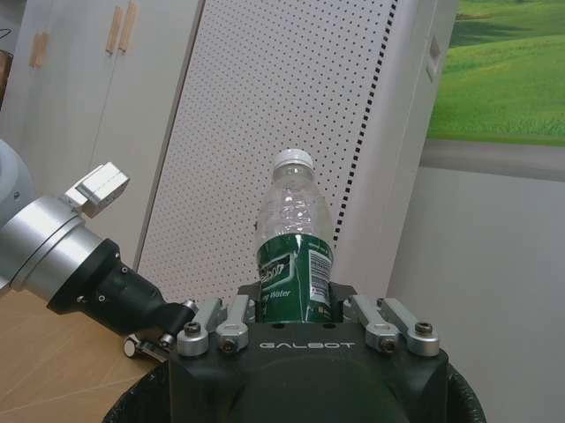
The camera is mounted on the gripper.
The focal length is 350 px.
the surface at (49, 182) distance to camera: 1348 millimetres.
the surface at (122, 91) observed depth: 1111 millimetres.
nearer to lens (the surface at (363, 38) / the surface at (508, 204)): The surface at (363, 38).
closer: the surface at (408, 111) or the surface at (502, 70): The surface at (408, 111).
